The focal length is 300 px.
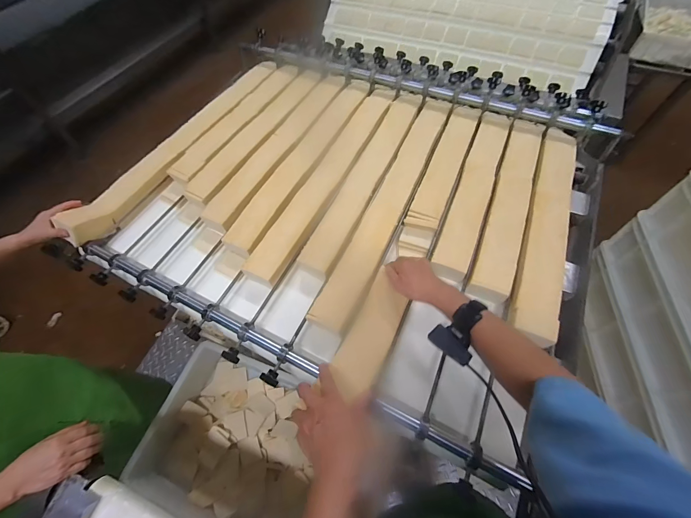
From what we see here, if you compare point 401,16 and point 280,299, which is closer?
point 280,299

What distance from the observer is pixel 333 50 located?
115.4 cm

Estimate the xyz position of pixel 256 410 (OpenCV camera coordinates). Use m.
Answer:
(-0.276, 0.467, 0.927)

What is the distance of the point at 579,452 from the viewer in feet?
0.93

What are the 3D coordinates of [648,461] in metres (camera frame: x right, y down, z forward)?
(0.241, 0.160, 0.238)

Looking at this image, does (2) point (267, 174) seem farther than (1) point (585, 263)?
Yes

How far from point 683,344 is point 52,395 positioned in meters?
1.36

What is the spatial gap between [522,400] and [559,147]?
0.71m

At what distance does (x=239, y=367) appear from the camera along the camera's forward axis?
3.339ft

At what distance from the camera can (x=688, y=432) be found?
60.3 cm

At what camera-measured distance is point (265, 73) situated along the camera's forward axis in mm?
1046

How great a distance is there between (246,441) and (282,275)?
1.798ft

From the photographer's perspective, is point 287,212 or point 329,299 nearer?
point 329,299

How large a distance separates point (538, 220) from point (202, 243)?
2.662 feet

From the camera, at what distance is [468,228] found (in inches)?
27.08

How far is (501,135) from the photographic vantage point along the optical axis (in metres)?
0.85

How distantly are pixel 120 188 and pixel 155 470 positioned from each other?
829 mm

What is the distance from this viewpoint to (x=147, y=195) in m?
0.83

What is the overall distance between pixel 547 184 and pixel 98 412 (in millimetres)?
1230

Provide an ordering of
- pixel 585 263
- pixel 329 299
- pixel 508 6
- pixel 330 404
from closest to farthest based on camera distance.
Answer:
pixel 330 404, pixel 329 299, pixel 585 263, pixel 508 6

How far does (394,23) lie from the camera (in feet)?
4.39

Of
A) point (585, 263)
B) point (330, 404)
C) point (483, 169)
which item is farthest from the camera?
point (483, 169)

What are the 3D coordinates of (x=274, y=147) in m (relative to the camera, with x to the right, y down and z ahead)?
(-0.214, -0.336, 0.900)
